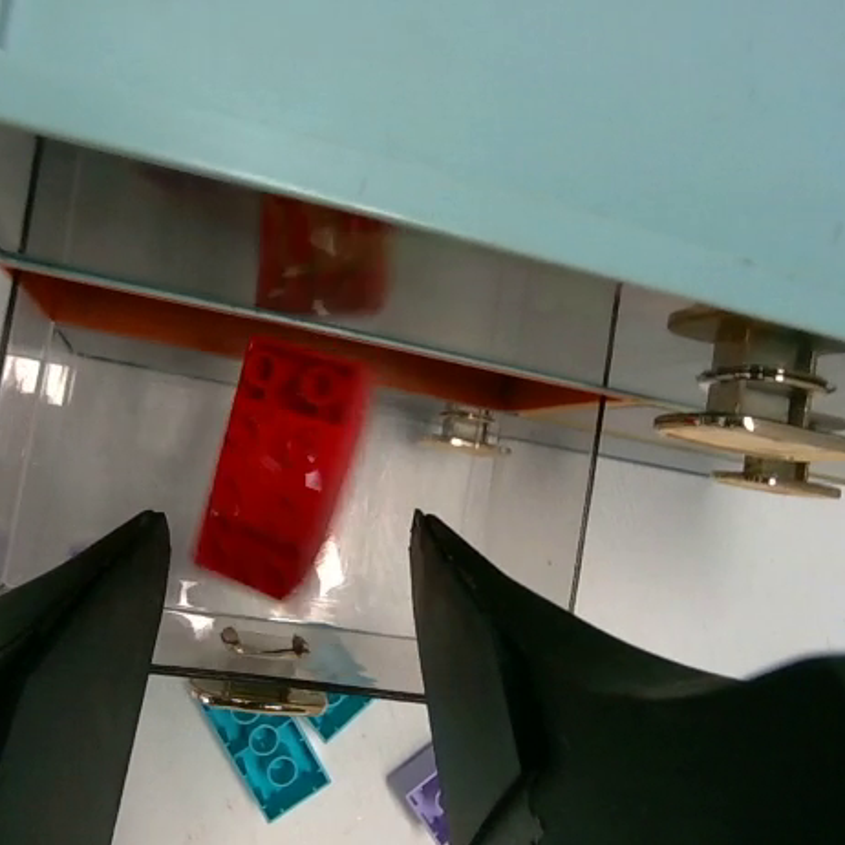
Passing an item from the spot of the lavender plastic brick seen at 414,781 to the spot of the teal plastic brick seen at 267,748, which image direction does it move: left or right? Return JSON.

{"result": "left"}

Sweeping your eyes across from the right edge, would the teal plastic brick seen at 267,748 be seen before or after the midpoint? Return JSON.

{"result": "after"}

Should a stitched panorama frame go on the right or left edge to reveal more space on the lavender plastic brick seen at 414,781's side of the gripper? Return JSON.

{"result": "right"}

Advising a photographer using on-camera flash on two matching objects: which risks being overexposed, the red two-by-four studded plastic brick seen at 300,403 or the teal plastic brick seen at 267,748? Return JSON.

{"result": "the red two-by-four studded plastic brick"}

